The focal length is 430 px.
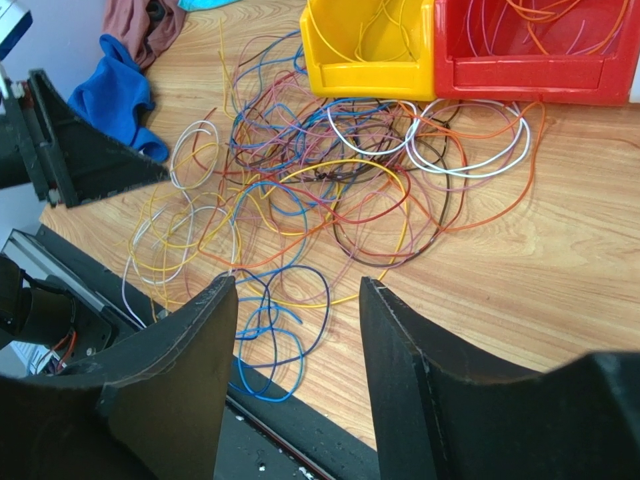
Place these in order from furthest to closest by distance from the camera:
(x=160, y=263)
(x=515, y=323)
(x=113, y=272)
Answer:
(x=113, y=272)
(x=160, y=263)
(x=515, y=323)

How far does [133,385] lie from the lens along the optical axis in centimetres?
6.0

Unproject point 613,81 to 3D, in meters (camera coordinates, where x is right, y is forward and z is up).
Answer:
(0.173, 0.261, 0.094)

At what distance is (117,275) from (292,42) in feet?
1.159

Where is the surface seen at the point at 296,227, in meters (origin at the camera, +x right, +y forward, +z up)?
(-0.022, 0.398, 0.011)

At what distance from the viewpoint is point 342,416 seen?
1.038 ft

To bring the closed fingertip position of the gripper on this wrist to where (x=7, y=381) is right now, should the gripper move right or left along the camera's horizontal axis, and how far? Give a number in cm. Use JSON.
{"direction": "left", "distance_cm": 2.1}

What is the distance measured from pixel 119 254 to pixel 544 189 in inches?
18.64

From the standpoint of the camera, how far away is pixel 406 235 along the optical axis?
34.0cm

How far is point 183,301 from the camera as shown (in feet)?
1.456

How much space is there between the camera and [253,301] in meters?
0.395

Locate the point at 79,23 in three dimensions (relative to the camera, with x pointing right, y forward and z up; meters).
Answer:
(-0.410, 0.705, 0.369)

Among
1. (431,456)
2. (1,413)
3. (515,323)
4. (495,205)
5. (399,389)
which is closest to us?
(1,413)

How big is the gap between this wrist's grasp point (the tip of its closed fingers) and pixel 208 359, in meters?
0.050

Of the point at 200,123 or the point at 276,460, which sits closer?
the point at 276,460

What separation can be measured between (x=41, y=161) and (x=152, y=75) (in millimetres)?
400

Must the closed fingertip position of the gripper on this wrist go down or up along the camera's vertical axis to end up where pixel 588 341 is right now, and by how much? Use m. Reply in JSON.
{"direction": "down", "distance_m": 0.043}

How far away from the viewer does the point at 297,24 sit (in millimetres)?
503

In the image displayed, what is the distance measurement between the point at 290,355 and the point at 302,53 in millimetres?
329

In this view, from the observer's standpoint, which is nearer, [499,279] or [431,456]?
[431,456]

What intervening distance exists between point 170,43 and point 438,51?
0.490 meters

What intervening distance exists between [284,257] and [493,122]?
0.672ft

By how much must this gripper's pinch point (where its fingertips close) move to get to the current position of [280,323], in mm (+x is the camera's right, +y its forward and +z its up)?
(-26, 222, -55)

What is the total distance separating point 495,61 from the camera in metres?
0.294

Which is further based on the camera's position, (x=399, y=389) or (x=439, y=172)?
(x=439, y=172)

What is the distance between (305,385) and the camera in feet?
1.113

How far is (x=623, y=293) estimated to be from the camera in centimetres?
25.7
